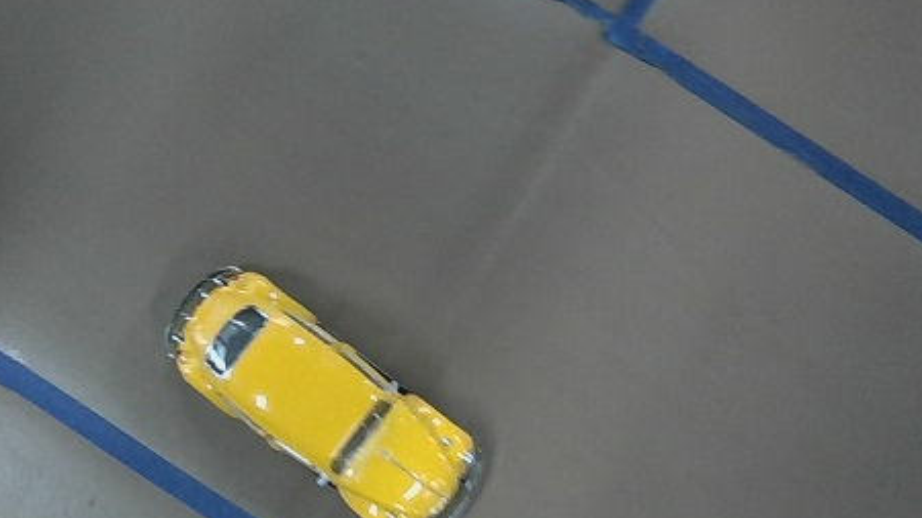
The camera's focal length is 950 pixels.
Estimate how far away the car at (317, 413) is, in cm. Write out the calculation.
Real size: about 4.2 cm
Endpoints: (288, 452), (361, 356)
Size in the image = sqrt((361 - 288)^2 + (452 - 356)^2) = 121 px
Distance from the camera = focal length * real size / size in the image = 950 * 4.2 / 121 = 33.0 cm
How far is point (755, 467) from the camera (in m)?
0.36
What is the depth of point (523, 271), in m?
0.37
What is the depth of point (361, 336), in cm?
36.6
